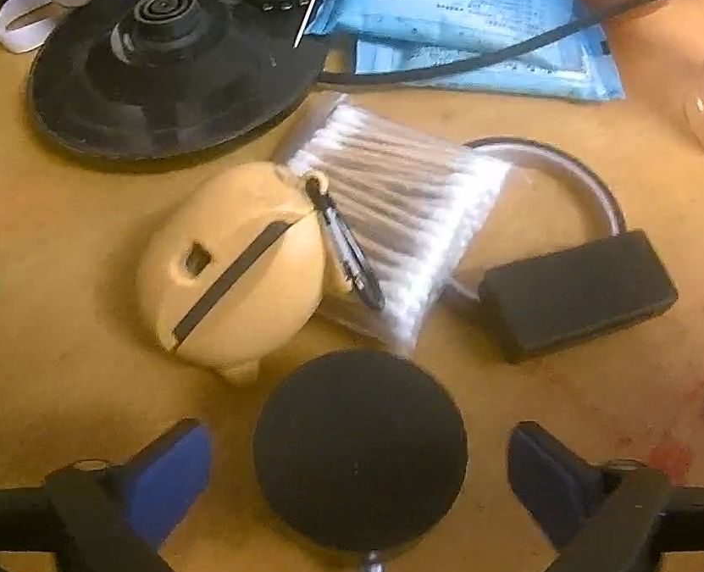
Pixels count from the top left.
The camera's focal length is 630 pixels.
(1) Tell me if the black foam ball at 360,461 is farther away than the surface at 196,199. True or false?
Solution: false
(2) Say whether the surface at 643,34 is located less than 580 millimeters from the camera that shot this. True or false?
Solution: true
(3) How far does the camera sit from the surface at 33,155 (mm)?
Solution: 243 millimeters
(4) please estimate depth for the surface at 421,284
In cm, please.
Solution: 18.2 centimeters
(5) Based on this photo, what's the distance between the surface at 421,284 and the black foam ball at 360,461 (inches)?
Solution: 2.6 inches
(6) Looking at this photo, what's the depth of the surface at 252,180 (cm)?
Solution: 16.6 centimeters
